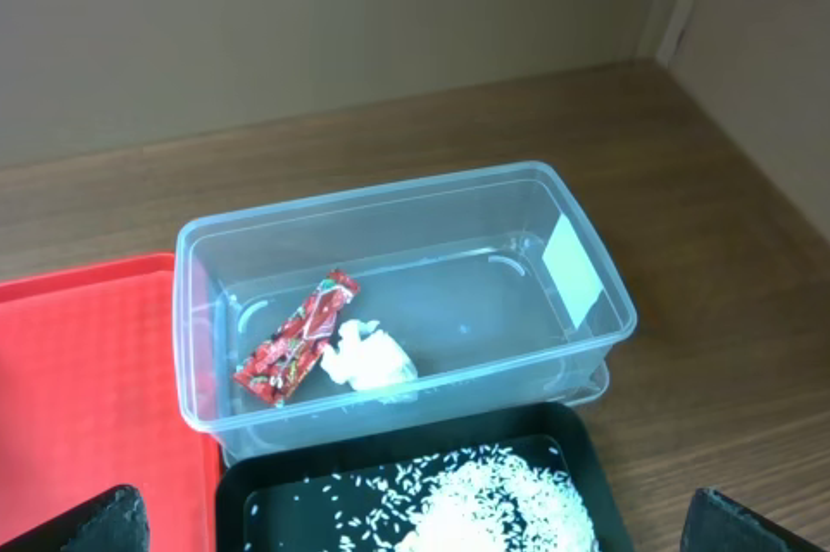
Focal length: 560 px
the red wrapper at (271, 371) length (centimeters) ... 12.9
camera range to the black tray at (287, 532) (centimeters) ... 40.2
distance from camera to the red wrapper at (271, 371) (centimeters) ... 45.7
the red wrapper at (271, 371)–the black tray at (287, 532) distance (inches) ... 4.9
